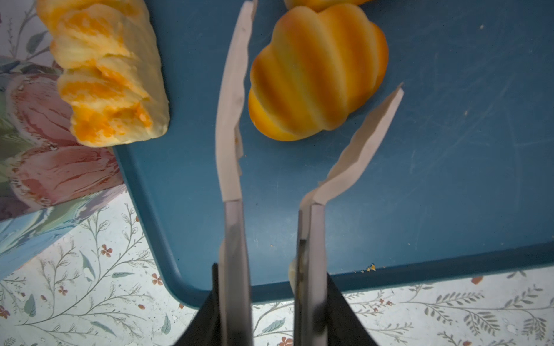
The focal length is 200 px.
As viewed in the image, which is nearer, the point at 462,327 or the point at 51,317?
the point at 462,327

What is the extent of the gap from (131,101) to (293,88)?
0.364 ft

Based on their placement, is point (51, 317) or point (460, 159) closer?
point (460, 159)

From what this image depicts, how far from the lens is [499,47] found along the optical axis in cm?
12.5

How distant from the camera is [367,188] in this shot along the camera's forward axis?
0.507ft

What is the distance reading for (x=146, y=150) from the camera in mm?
175

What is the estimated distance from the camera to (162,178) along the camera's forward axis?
17.9 cm

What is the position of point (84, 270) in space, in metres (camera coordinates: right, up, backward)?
(-0.214, -0.102, -0.221)

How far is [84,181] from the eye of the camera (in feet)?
0.489

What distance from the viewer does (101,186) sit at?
0.157 metres

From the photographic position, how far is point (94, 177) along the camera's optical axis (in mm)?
157

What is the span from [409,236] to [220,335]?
154mm

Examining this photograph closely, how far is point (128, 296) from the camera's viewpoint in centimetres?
21.9

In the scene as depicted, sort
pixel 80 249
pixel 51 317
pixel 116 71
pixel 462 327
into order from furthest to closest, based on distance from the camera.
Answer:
1. pixel 51 317
2. pixel 80 249
3. pixel 462 327
4. pixel 116 71

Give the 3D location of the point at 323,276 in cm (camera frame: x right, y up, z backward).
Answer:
(1.7, -3.6, -7.4)

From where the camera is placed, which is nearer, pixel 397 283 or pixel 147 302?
pixel 397 283

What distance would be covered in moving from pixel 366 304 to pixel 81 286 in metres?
0.307

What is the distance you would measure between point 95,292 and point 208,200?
7.25 inches

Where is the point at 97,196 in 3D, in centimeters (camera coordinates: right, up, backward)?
(-14.3, -1.7, -15.7)

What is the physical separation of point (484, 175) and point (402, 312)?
0.413 ft

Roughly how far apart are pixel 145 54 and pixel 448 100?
21.5 centimetres

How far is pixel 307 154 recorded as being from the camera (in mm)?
155

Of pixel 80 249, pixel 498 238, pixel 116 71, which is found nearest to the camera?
pixel 116 71
